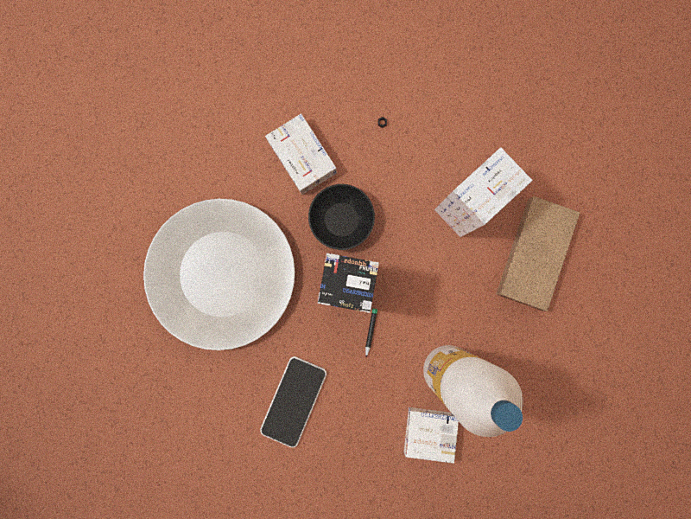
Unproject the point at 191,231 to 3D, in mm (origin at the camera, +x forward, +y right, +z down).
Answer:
(834, -272, -49)

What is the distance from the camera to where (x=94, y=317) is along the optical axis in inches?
32.83

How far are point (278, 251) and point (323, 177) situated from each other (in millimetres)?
150

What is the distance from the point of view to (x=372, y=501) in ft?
2.649

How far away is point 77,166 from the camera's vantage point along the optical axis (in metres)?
0.854

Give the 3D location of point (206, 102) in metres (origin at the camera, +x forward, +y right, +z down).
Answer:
(0.860, -0.254, -0.285)

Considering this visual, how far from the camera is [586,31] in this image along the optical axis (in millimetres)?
864

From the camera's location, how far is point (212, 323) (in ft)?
2.702

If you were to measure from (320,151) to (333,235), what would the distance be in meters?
0.147

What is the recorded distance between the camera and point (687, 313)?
2.709ft

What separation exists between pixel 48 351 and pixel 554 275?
2.914 ft

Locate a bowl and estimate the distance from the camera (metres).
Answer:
(341,216), 0.839 metres

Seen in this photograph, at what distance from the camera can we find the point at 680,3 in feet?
2.843

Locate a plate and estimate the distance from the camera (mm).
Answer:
[218, 274], 833 mm

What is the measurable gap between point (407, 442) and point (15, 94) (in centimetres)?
93.2

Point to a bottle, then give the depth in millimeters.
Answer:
(474,391), 564 millimeters

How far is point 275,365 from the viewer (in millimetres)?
825

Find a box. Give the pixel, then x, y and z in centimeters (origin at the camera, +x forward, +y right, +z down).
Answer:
(537,253), at (80.8, 32.9, -1.0)
